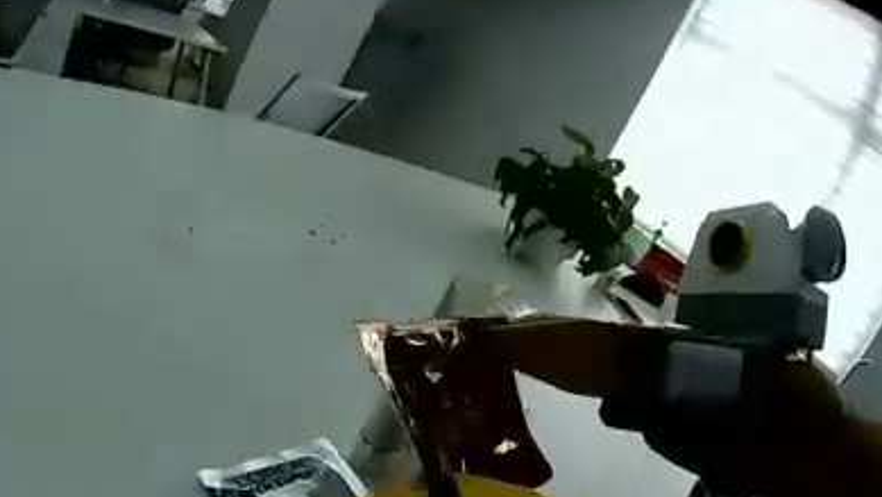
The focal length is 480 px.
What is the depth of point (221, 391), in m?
0.35
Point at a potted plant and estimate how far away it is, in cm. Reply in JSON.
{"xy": [574, 205], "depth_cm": 103.7}
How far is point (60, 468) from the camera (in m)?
0.21
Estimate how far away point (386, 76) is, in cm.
352.9
